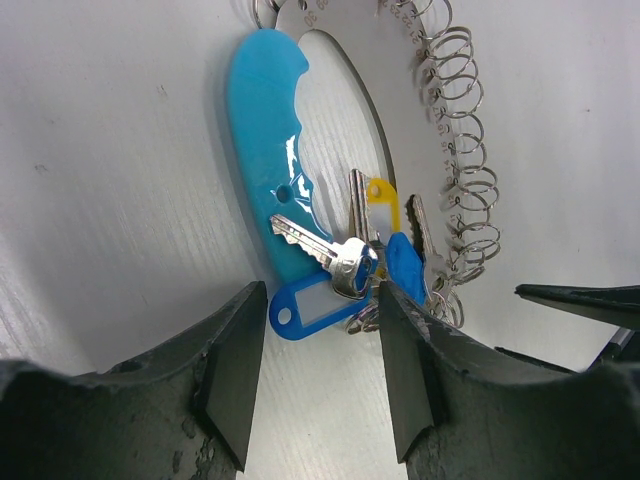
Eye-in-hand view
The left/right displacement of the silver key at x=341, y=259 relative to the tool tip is 0.009 m to the right.
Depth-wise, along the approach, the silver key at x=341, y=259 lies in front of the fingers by 0.014 m.
